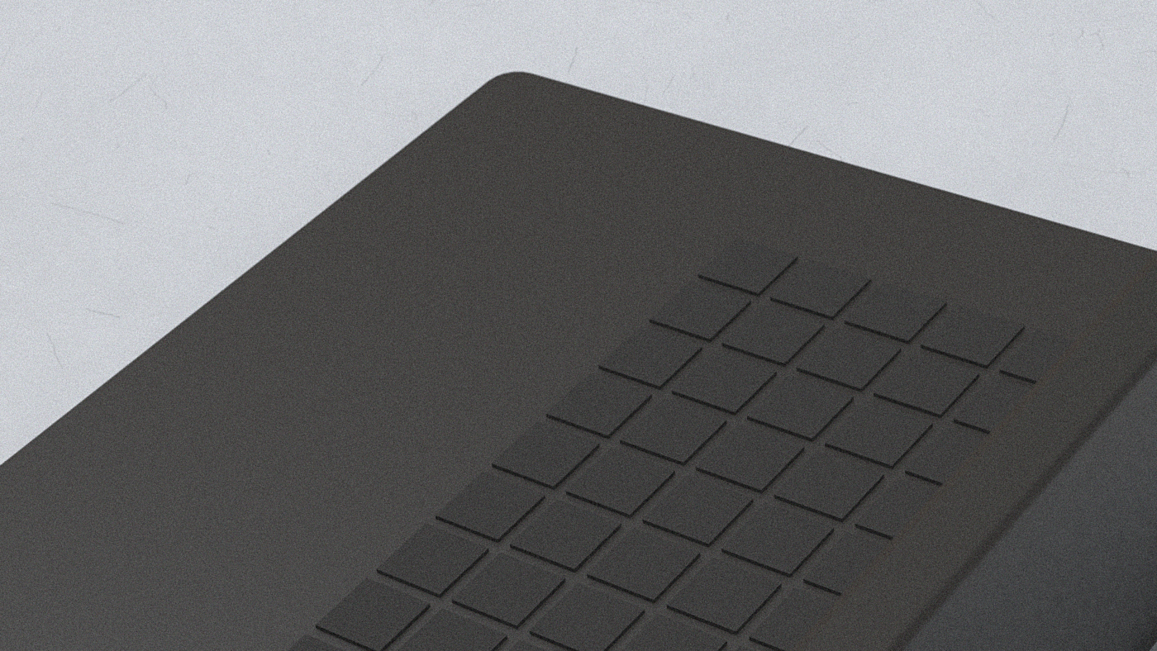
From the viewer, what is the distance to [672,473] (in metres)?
0.627

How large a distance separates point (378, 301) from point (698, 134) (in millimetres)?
94

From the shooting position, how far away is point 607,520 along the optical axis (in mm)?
617

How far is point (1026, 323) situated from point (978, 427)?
0.125 feet

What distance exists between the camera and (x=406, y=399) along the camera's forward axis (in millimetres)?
659

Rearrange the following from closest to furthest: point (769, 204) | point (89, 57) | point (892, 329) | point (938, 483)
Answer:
1. point (938, 483)
2. point (892, 329)
3. point (769, 204)
4. point (89, 57)

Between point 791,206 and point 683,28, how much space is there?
0.109 metres

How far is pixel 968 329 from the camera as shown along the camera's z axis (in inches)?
25.82

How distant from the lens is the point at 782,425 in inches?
25.03

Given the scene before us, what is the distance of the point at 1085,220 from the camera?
0.707 metres

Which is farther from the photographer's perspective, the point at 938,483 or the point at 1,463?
the point at 1,463

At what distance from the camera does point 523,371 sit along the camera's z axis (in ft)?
2.174

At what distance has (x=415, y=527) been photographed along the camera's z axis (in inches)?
24.54

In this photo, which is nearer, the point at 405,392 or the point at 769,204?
the point at 405,392

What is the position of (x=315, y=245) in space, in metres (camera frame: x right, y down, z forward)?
(-0.061, -0.018, 0.711)

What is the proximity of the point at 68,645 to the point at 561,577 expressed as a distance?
0.320ft

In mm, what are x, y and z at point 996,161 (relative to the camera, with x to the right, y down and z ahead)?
(99, -39, 731)

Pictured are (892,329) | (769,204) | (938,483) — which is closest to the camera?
(938,483)

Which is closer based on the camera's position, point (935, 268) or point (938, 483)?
point (938, 483)

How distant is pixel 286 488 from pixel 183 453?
27 mm

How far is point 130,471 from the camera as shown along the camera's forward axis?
64.9 cm

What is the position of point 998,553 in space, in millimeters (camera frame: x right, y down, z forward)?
(43, 23, 313)

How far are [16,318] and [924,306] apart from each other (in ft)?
0.701
